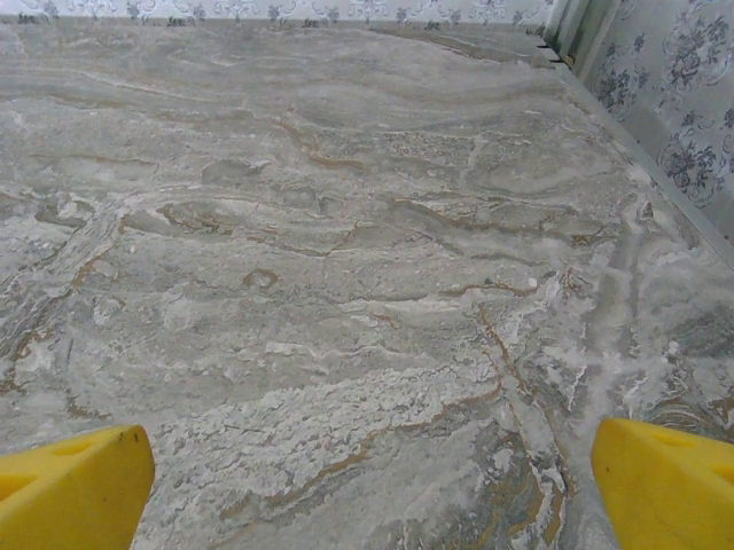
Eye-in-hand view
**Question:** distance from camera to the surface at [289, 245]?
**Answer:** 210 mm or so.

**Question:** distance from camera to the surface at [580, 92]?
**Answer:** 334 mm or so.

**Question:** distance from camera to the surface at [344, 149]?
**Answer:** 262 mm or so.

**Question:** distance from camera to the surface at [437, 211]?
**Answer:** 234 mm or so.

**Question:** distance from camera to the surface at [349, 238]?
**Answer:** 216 mm or so.

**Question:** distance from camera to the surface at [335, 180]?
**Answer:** 243 mm or so.

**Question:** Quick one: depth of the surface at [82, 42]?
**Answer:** Its depth is about 322 mm.

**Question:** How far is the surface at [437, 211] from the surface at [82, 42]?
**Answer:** Close to 293 mm.

